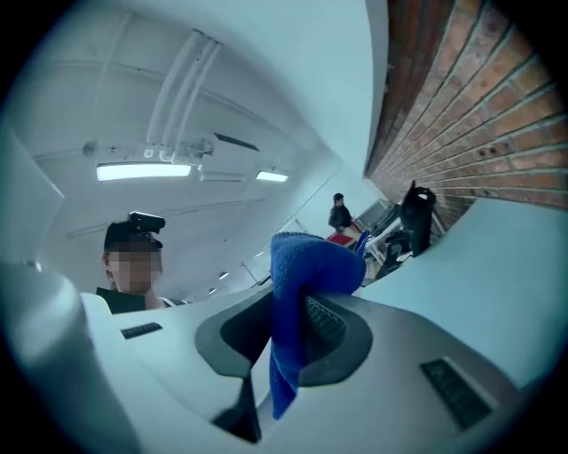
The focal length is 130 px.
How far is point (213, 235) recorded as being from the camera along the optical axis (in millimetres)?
4428

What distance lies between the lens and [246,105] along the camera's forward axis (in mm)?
1594

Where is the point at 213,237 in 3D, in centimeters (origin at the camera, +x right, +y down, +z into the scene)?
(-264.9, 48.9, 448.2)

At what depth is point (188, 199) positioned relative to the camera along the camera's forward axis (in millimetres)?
2698

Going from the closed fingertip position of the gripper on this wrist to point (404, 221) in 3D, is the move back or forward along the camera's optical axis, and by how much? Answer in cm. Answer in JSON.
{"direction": "forward", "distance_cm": 45.6}

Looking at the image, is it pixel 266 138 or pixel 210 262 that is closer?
pixel 266 138

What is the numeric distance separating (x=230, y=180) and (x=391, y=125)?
2.41m

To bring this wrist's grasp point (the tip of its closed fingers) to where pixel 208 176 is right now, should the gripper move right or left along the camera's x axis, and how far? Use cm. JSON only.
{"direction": "left", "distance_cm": 122.3}

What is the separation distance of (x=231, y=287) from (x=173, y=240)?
12.954 ft

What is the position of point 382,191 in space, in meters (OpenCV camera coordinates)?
(2.541, -0.872, 3.110)

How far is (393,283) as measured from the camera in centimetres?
52.1

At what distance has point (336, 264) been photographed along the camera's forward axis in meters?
0.11

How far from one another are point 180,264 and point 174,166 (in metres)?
4.26

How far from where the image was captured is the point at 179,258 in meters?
3.87

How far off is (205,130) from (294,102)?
141.1 cm

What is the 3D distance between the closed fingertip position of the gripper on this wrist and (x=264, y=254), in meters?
5.41

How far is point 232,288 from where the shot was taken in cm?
605.4

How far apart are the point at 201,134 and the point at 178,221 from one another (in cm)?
233.4

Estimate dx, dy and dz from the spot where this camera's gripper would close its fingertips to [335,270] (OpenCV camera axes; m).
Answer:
(0.049, -0.013, 0.001)

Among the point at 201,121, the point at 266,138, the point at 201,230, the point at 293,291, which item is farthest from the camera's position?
the point at 201,230

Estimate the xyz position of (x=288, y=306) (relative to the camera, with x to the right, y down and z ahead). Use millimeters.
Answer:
(1, 59, 87)

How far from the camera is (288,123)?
249.3 centimetres

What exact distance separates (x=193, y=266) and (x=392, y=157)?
21.000 feet

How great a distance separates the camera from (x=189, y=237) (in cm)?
367.4

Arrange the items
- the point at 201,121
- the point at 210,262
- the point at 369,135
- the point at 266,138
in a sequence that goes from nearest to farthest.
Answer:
the point at 369,135 < the point at 201,121 < the point at 266,138 < the point at 210,262

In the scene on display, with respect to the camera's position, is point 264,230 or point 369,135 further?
point 264,230
